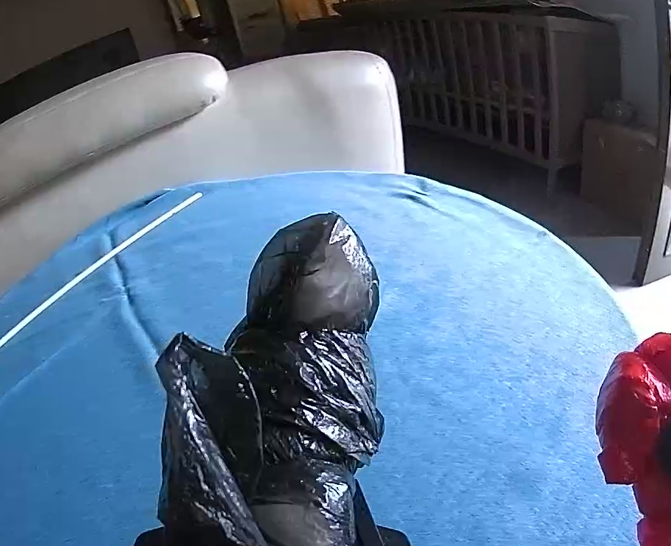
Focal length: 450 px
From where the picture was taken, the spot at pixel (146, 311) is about 47.9 cm away.
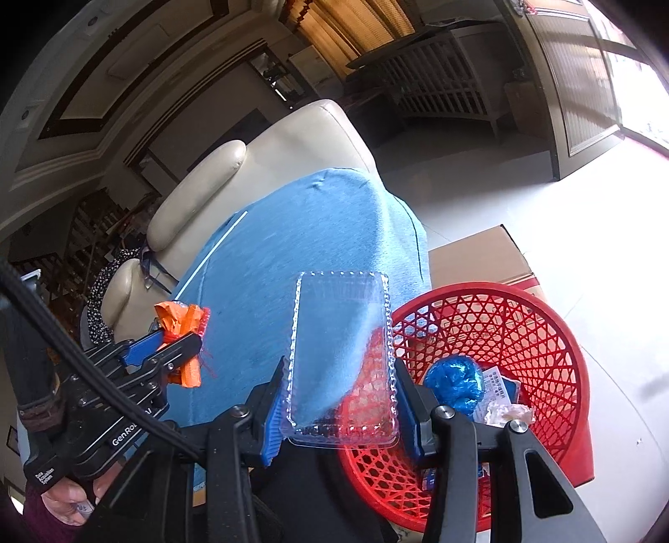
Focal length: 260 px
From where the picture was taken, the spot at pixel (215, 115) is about 340.9 cm away.
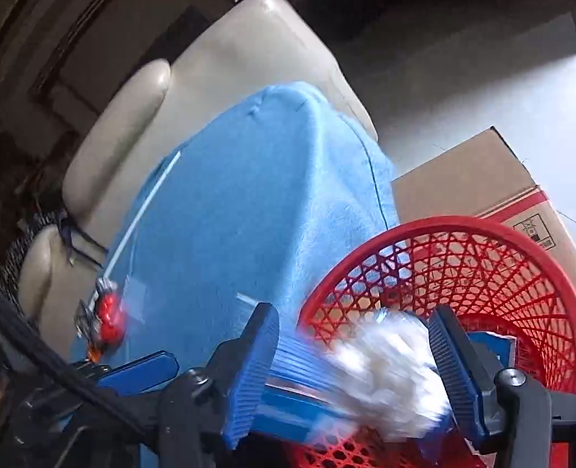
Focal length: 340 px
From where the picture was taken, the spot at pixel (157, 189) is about 87.2 cm away.
